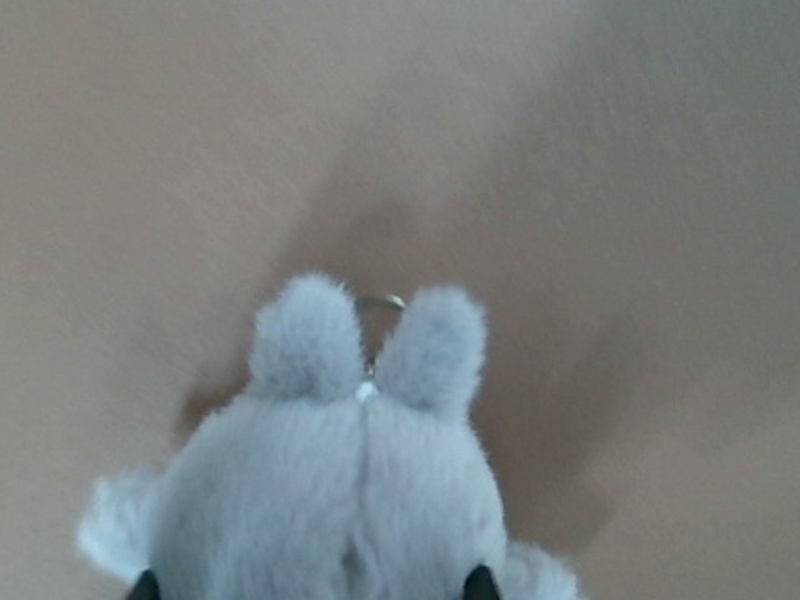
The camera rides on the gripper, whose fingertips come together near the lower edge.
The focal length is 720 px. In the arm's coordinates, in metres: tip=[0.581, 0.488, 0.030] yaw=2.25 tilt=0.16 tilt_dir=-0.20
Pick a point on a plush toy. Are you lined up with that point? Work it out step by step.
Plush toy: at (331, 528)
Going straight down, the gripper lands at: (314, 597)
Error right in the picture ≈ 0.008 m
Error up in the picture ≈ 0.029 m
Picture right, in the arm's axes = (cos(yaw), sin(yaw)) = (cos(2.25), sin(2.25)) = (-0.628, 0.778)
Picture up, in the arm's axes = (-sin(yaw), cos(yaw)) = (-0.778, -0.628)
Move = error right × picture right + error up × picture up = 0.008 × (-0.628, 0.778) + 0.029 × (-0.778, -0.628) = (-0.028, -0.012) m
Target = tip + move = (0.581, 0.488) + (-0.028, -0.012) = (0.553, 0.476) m
Length of the move = √((-0.028)² + (-0.012)²) = 0.030 m
Lined up (within 0.02 m)? 0.030 ≥ 0.02, so no
